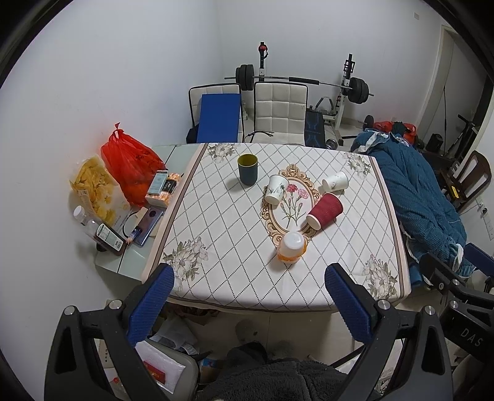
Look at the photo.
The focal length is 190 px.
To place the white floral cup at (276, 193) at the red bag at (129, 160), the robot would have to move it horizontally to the left in the image.
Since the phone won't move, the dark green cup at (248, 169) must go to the left in the image to meet it.
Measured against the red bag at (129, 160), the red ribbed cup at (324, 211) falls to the right in the image.
